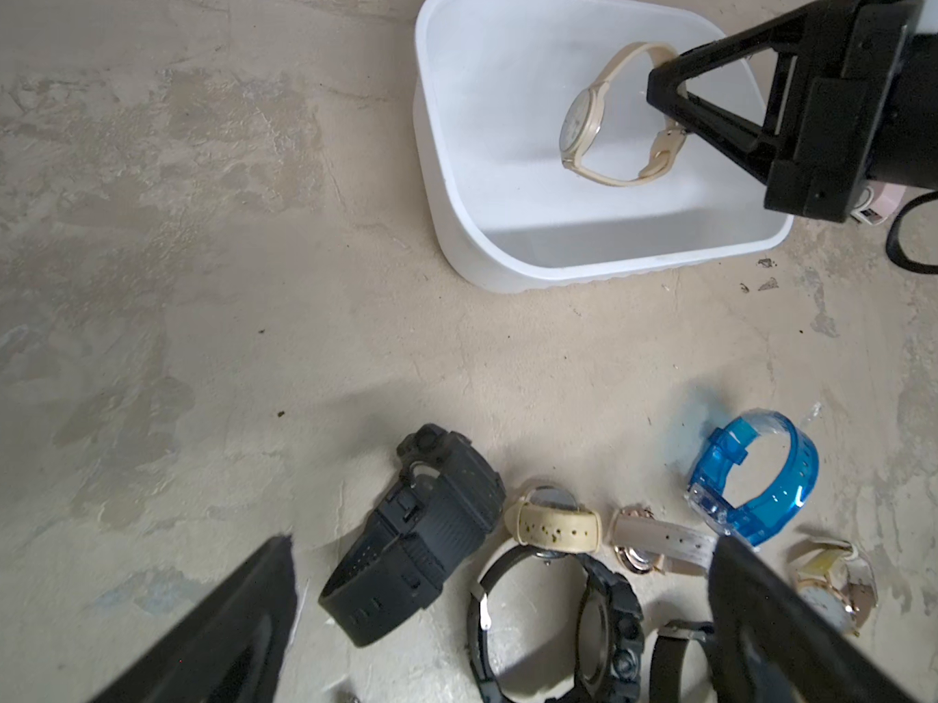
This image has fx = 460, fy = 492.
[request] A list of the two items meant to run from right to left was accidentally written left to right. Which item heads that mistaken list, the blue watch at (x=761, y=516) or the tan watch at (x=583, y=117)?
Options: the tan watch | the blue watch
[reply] the tan watch
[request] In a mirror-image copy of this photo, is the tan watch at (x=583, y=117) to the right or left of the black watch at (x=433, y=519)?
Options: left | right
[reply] left
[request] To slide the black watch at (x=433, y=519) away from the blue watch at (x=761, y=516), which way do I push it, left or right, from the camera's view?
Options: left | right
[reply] left
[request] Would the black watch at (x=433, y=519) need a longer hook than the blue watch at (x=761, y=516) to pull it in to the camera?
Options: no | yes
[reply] no
